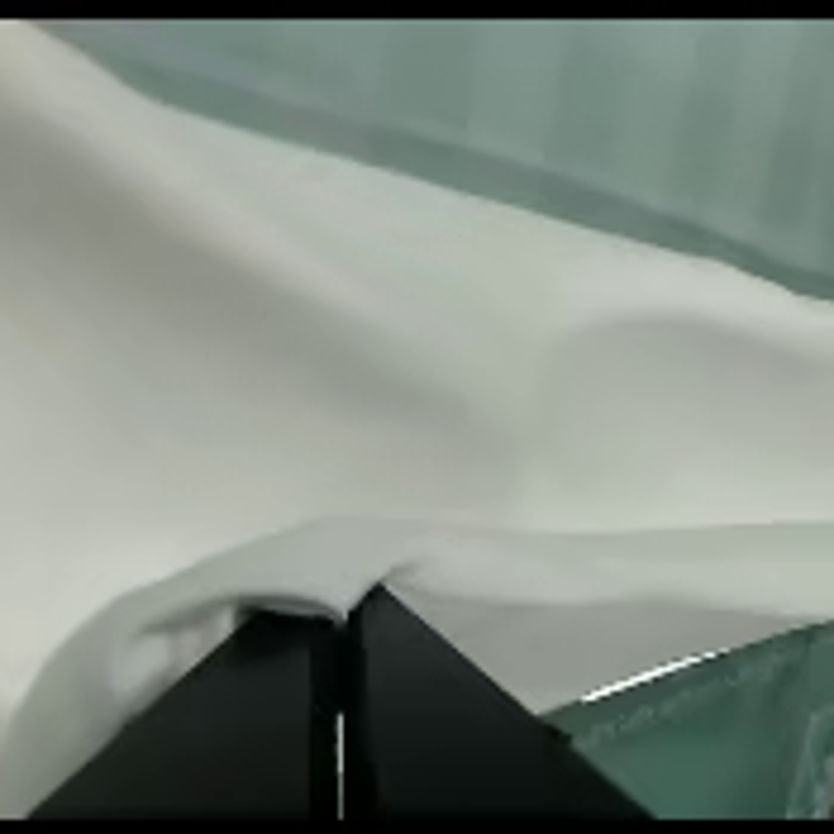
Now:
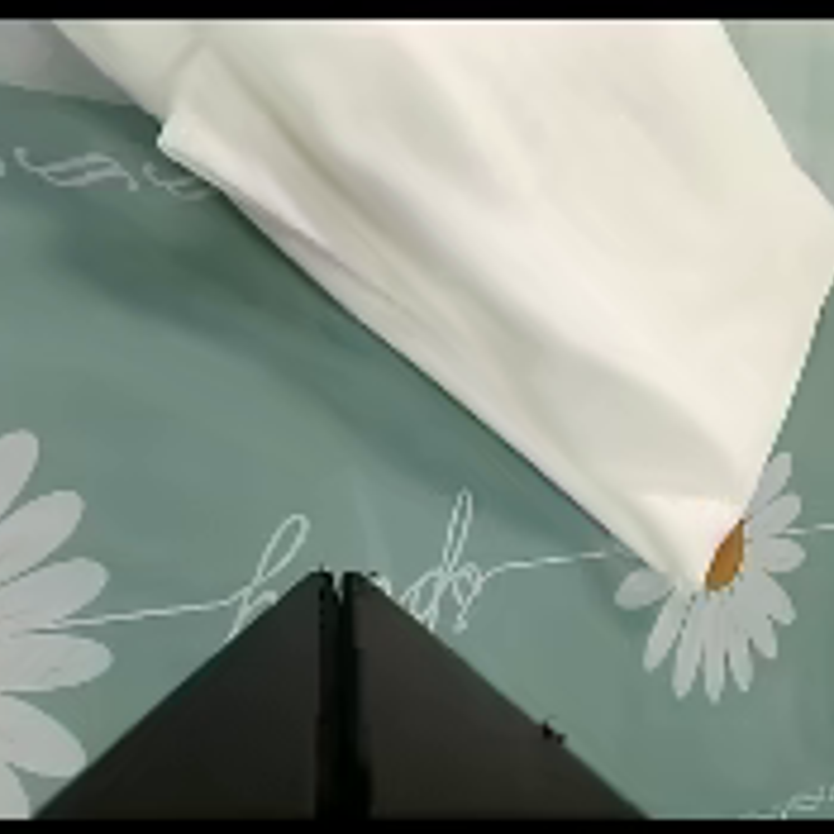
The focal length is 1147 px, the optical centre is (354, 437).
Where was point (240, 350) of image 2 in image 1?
out of view
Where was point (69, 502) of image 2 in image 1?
out of view
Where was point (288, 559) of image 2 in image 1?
out of view
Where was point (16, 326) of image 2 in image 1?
out of view
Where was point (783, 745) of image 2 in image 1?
out of view
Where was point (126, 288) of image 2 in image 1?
out of view
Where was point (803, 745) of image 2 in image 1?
out of view
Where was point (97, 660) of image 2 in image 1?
out of view
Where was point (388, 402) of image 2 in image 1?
out of view
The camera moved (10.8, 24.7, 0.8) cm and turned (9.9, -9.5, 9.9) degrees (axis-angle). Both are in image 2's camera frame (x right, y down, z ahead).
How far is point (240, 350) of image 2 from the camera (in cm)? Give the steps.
Same point in image 1: out of view, so can't triangulate
Depth ≈ 31.6 cm
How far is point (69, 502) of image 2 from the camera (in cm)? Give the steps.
Same point in image 1: out of view, so can't triangulate
Depth ≈ 28.4 cm
